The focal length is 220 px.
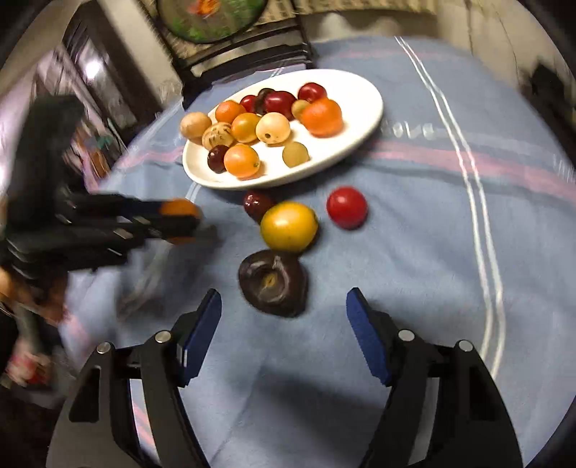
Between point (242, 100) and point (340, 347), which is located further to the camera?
point (242, 100)

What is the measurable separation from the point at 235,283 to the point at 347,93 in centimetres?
26.7

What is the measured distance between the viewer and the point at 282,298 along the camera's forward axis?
133mm

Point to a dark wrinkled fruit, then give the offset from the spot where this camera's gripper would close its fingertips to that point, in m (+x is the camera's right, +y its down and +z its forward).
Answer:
(273, 284), offset (-0.009, -0.005, 0.009)

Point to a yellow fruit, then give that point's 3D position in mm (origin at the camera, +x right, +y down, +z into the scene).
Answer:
(289,226), at (3, -6, 148)

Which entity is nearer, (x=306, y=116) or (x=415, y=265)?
(x=415, y=265)

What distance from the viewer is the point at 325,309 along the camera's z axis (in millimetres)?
140

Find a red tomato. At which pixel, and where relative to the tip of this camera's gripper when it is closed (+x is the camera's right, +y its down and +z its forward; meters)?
(346, 208), offset (0.042, -0.055, 0.020)

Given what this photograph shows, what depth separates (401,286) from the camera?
0.129 metres

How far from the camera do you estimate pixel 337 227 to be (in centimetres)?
16.8

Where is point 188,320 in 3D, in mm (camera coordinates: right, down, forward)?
(-41, 37, 84)

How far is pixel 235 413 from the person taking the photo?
0.376 feet

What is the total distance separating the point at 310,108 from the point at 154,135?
43.0 cm

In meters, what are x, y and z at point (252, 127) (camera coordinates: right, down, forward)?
(-0.038, -0.126, 0.235)

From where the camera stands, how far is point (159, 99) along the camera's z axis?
1246mm

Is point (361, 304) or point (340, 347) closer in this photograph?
point (361, 304)

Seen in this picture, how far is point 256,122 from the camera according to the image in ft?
0.772

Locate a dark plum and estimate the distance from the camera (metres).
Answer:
(256,204), 0.179 metres

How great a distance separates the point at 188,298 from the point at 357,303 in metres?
0.146

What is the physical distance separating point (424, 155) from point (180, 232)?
226 millimetres

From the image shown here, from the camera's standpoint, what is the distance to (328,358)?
122 millimetres
